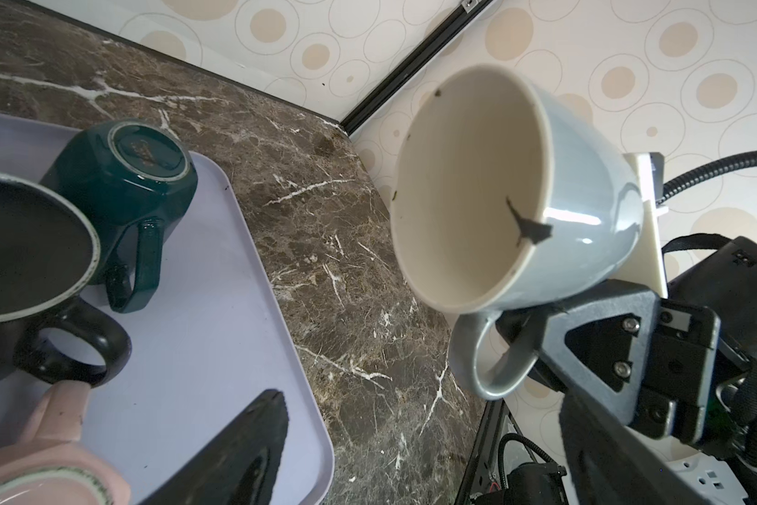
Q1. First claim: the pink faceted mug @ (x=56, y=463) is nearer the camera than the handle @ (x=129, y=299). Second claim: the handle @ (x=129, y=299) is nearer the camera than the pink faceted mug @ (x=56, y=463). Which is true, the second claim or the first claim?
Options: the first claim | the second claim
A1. the first claim

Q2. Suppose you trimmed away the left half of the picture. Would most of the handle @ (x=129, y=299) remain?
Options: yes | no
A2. no

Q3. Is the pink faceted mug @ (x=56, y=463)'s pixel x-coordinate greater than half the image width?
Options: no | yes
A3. no

